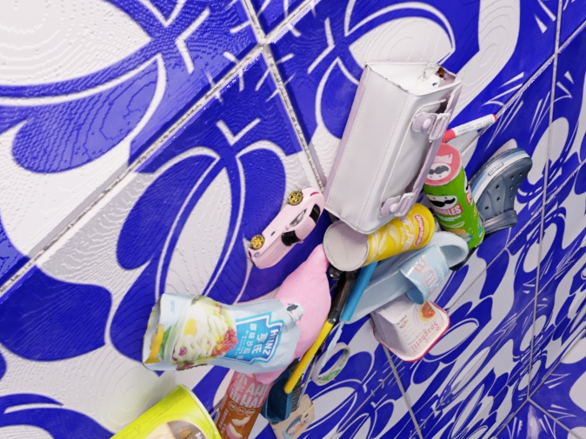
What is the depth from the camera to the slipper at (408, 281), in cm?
127.2
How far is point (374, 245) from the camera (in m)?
1.092
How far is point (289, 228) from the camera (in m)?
0.970
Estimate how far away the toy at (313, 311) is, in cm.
108.6
